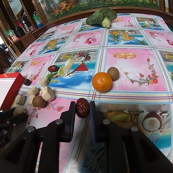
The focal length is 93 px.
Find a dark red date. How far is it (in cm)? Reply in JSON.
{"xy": [81, 109], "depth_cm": 10.9}
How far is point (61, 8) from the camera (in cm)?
95.7
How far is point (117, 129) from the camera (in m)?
0.063
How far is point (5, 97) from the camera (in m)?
0.173
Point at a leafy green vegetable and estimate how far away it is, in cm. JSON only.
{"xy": [101, 17], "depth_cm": 29.4}
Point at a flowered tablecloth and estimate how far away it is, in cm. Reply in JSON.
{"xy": [135, 66], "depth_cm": 15.8}
